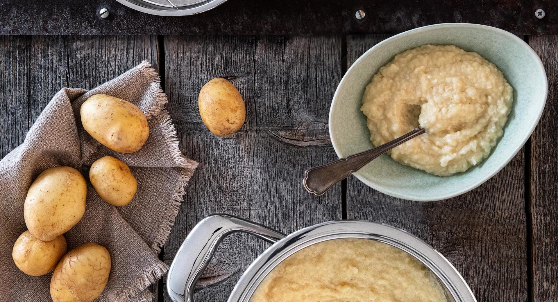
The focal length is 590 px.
What width must the gripper clear to close on the small potato near column 55, row 202, in metres? Just the number. Answer: 0.057
Judging by the image, how wide do you think the teal ceramic bowl is, in metres? Just the number. Answer: 0.208
How far off is the silver spoon from whoever took this picture, in metres? Just the number. Answer: 0.543
the depth at the small potato near column 55, row 202, in metres? Just the number. Answer: 0.560
